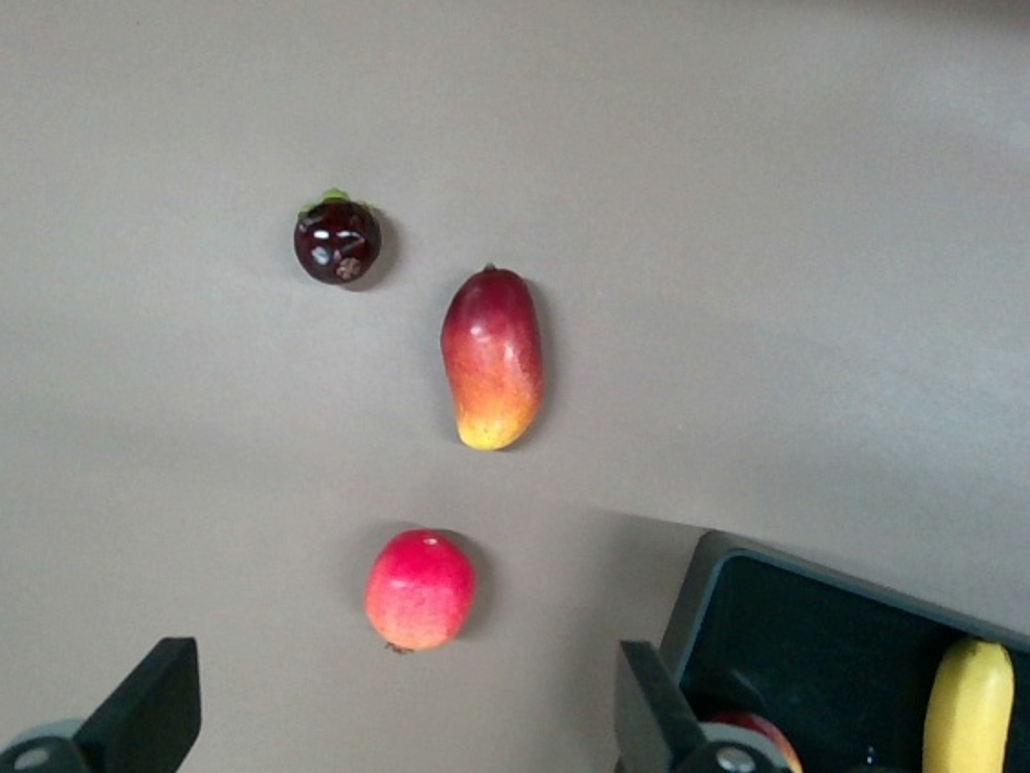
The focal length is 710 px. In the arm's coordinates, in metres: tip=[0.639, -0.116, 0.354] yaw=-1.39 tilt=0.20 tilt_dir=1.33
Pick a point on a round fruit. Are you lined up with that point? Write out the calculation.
Round fruit: at (338, 232)
Spot straight below the gripper: (526, 489)
Gap right in the image: about -0.120 m
Gap up in the image: about 0.180 m
Image right, in the arm's axes = (cos(yaw), sin(yaw)) = (cos(-1.39), sin(-1.39)) = (0.180, -0.984)
Image up, in the arm's axes = (-sin(yaw), cos(yaw)) = (0.984, 0.180)
Move = gap right * image right + gap up * image up = -0.120 * (0.180, -0.984) + 0.180 * (0.984, 0.180) = (0.156, 0.150) m
Goal = tip + move = (0.639, -0.116) + (0.156, 0.150) = (0.795, 0.034) m
Length of the move = sqrt(0.156^2 + 0.150^2) = 0.216 m
Lined up (within 0.02 m)? 0.216 >= 0.02, so no
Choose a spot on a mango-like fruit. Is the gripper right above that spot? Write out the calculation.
Mango-like fruit: at (492, 348)
Spot straight below the gripper: (526, 489)
Gap right in the image: about -0.016 m
Gap up in the image: about 0.098 m
Image right, in the arm's axes = (cos(yaw), sin(yaw)) = (cos(-1.39), sin(-1.39)) = (0.180, -0.984)
Image up, in the arm's axes = (-sin(yaw), cos(yaw)) = (0.984, 0.180)
Move = gap right * image right + gap up * image up = -0.016 * (0.180, -0.984) + 0.098 * (0.984, 0.180) = (0.094, 0.033) m
Goal = tip + move = (0.639, -0.116) + (0.094, 0.033) = (0.733, -0.083) m
Length of the move = sqrt(0.094^2 + 0.033^2) = 0.100 m
Lined up (within 0.02 m)? 0.100 >= 0.02, so no
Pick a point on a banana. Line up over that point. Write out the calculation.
Banana: at (970, 702)
Spot straight below the gripper: (526, 489)
Gap right in the image: about 0.271 m
Gap up in the image: about -0.124 m
Image right, in the arm's axes = (cos(yaw), sin(yaw)) = (cos(-1.39), sin(-1.39)) = (0.180, -0.984)
Image up, in the arm's axes = (-sin(yaw), cos(yaw)) = (0.984, 0.180)
Move = gap right * image right + gap up * image up = 0.271 * (0.180, -0.984) + (-0.124) * (0.984, 0.180) = (-0.073, -0.289) m
Goal = tip + move = (0.639, -0.116) + (-0.073, -0.289) = (0.566, -0.405) m
Length of the move = sqrt((-0.073)^2 + (-0.289)^2) = 0.298 m
Lined up to begin with (within 0.02 m)? 0.298 >= 0.02, so no
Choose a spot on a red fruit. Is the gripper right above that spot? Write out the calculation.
Red fruit: at (419, 592)
Spot straight below the gripper: (526, 489)
Gap right in the image: about -0.066 m
Gap up in the image: about -0.060 m
Image right, in the arm's axes = (cos(yaw), sin(yaw)) = (cos(-1.39), sin(-1.39)) = (0.180, -0.984)
Image up, in the arm's axes = (-sin(yaw), cos(yaw)) = (0.984, 0.180)
Move = gap right * image right + gap up * image up = -0.066 * (0.180, -0.984) + (-0.060) * (0.984, 0.180) = (-0.071, 0.054) m
Goal = tip + move = (0.639, -0.116) + (-0.071, 0.054) = (0.568, -0.062) m
Length of the move = sqrt((-0.071)^2 + 0.054^2) = 0.089 m
Lined up (within 0.02 m)? 0.089 >= 0.02, so no
